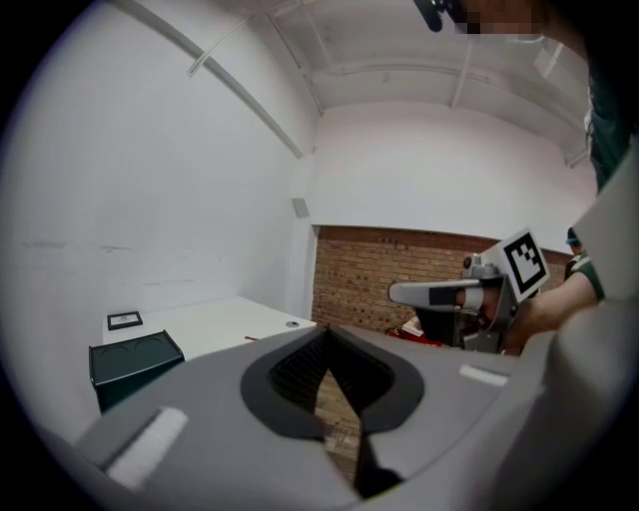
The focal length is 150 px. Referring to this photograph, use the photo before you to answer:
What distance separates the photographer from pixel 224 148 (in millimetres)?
701

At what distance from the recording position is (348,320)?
1.554m

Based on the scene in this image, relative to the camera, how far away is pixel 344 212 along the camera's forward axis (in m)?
1.443

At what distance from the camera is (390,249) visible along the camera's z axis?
1.439 meters

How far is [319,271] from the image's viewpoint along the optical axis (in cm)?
169.9

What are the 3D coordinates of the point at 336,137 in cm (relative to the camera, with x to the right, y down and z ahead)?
(19.1, -138.7, 151.5)

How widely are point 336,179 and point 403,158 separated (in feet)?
2.405

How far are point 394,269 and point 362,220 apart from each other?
23.36 inches

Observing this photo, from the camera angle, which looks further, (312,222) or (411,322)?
(312,222)

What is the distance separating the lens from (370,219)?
135.9 centimetres

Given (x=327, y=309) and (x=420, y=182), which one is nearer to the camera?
(x=420, y=182)

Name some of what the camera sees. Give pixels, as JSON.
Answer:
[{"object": "box", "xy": [136, 364]}]

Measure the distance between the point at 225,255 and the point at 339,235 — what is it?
1.154 meters

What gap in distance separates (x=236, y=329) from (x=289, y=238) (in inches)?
41.44

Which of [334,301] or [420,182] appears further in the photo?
[334,301]

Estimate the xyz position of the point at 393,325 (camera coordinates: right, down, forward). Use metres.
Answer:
(0.752, 0.743, 1.376)

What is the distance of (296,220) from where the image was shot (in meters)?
1.574

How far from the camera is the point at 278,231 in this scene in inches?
51.62
